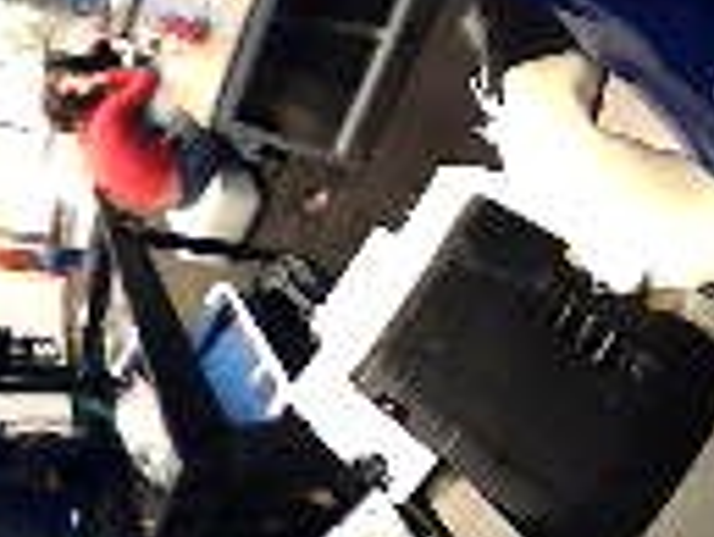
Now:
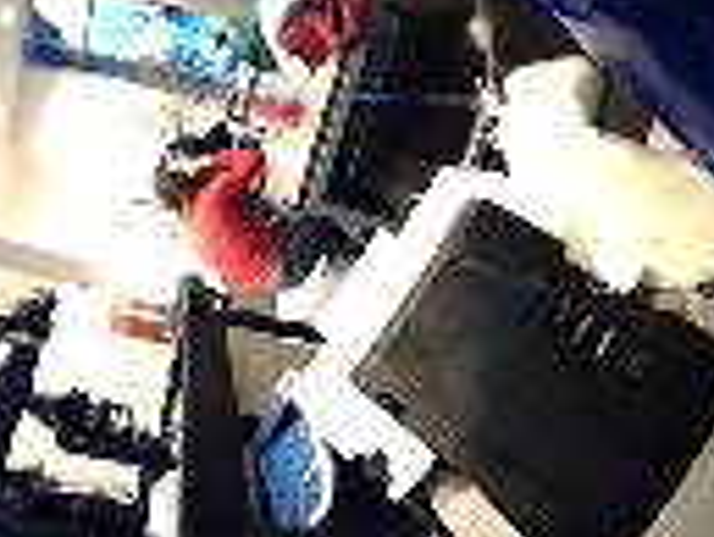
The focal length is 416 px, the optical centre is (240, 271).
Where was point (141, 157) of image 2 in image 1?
[7, 76]
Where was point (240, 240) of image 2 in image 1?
[137, 160]
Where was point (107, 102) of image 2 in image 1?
out of view
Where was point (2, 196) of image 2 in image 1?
out of view
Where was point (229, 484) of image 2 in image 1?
[198, 393]
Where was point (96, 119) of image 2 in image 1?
out of view
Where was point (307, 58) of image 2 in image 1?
out of view
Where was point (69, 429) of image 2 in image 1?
out of view
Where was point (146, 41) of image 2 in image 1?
out of view
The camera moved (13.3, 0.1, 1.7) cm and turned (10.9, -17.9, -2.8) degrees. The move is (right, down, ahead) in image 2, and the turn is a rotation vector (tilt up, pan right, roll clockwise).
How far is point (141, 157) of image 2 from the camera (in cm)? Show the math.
In image 1: (7, 76)
Lens distortion: too large to triangulate
Estimated depth ≈ 528.8 cm
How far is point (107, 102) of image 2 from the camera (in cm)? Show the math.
In image 1: out of view, so can't triangulate
Estimated depth ≈ 517.8 cm
